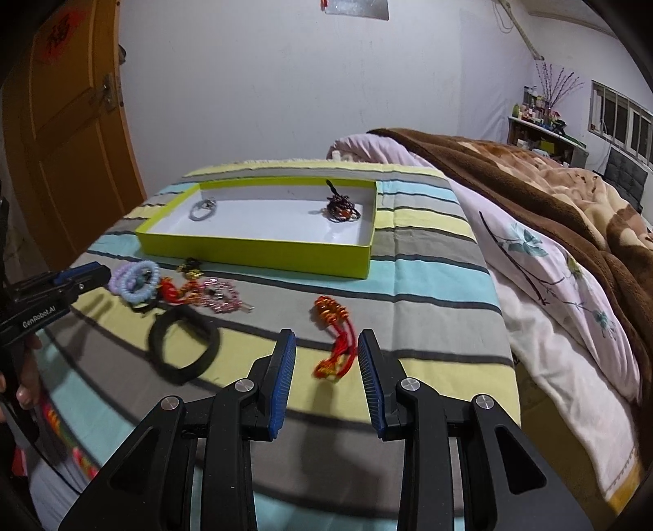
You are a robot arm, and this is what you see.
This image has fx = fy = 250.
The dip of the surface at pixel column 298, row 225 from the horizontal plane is 1°.
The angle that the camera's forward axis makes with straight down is 50°.
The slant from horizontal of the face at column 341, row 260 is 89°.
